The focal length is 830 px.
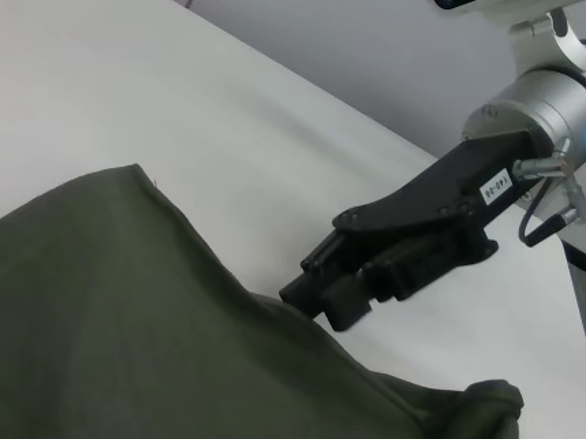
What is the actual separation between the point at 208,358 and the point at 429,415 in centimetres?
11.6

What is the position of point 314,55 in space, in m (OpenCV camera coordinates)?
(0.020, -0.153, 0.777)

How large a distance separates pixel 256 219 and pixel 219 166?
0.052 m

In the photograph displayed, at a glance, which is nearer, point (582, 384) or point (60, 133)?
point (60, 133)

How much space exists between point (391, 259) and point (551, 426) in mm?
170

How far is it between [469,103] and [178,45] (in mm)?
277

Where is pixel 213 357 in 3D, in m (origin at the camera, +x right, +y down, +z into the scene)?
(-0.031, 0.054, 0.324)

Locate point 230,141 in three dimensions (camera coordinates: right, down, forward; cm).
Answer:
(-4.3, -5.3, 56.2)

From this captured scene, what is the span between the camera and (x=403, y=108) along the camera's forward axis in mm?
782

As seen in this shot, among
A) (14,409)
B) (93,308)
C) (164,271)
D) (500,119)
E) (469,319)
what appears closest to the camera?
(14,409)

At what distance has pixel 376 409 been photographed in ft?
1.197

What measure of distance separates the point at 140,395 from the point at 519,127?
0.247m

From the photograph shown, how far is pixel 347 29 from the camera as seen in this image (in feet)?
2.500

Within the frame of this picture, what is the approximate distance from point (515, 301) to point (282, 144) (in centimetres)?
19.4

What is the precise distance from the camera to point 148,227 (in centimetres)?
35.9

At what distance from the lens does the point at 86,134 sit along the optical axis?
1.551ft

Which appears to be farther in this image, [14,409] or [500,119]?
[500,119]

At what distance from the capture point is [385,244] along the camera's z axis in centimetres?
39.6

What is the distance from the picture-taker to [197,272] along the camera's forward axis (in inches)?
14.17

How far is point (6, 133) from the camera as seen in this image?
430 millimetres

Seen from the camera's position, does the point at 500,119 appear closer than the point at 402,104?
Yes

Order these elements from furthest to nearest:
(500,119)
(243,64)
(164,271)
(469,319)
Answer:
(243,64)
(469,319)
(500,119)
(164,271)

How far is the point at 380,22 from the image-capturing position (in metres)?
0.754
